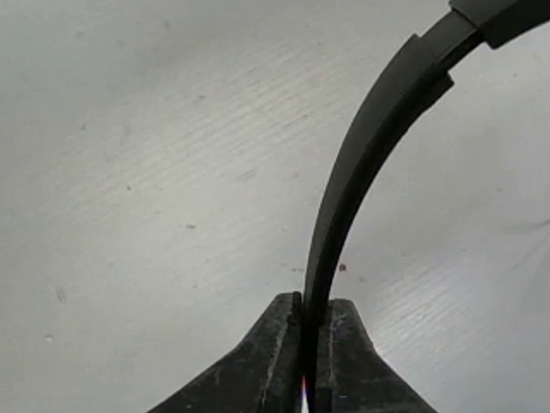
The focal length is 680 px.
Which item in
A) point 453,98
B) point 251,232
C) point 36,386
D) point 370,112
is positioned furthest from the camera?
point 453,98

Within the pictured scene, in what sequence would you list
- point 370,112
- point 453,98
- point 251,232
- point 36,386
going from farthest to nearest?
1. point 453,98
2. point 251,232
3. point 36,386
4. point 370,112

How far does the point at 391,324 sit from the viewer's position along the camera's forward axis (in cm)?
34.4

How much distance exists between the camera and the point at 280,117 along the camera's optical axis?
345mm

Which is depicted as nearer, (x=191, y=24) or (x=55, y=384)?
(x=55, y=384)

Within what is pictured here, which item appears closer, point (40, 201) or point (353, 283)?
point (40, 201)

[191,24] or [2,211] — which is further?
[191,24]

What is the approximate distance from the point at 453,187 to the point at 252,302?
0.125 metres

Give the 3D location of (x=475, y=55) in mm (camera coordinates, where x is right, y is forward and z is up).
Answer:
(113, 373, 85)

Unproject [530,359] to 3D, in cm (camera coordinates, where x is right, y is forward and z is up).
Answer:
(14.2, 35.8, -8.5)

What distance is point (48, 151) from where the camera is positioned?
0.320 meters

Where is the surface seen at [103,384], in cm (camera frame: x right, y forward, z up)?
(-7.8, 31.2, -8.2)

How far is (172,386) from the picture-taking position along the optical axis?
0.318 m

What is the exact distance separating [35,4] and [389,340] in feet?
0.774

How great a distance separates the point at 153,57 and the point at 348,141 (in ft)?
0.759

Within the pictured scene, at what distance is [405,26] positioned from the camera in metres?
0.366

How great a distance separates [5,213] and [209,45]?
0.408 ft

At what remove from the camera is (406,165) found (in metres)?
0.356

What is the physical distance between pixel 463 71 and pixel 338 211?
0.279m

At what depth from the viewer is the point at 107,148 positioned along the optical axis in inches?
12.82

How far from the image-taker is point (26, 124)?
32.0cm

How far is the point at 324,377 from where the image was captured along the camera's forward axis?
0.096 m

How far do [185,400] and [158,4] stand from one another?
11.11 inches
